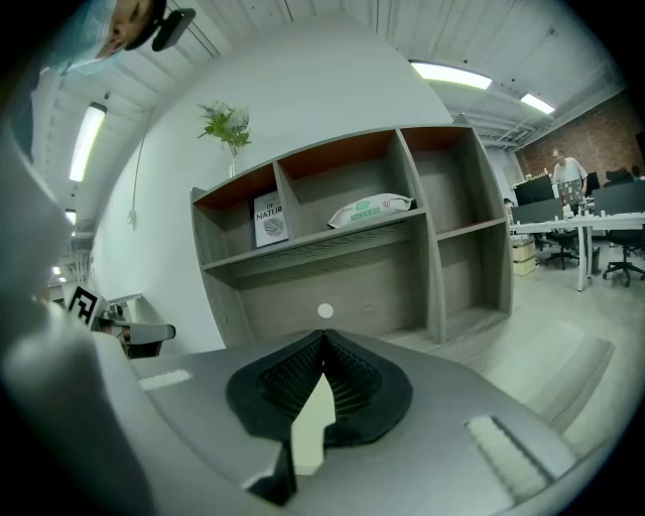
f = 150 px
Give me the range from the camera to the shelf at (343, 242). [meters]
0.435
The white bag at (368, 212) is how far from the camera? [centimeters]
32.7
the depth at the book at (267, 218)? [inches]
17.7
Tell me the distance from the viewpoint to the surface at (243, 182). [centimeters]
37.7
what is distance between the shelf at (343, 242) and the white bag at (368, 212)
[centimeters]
13.1
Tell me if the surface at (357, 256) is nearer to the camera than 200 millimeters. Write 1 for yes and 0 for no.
0
